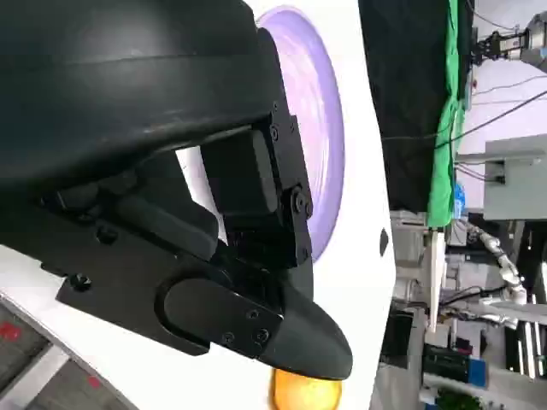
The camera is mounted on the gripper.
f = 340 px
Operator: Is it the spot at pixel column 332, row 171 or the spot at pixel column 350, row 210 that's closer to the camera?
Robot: spot at pixel column 332, row 171
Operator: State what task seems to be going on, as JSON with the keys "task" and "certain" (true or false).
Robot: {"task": "a robot gripper working at a white table, possibly to pick up an object", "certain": false}
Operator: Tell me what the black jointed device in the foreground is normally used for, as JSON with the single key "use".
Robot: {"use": "grasping and holding objects"}
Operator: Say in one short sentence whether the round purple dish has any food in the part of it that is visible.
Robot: The visible part of the purple dish looks empty.
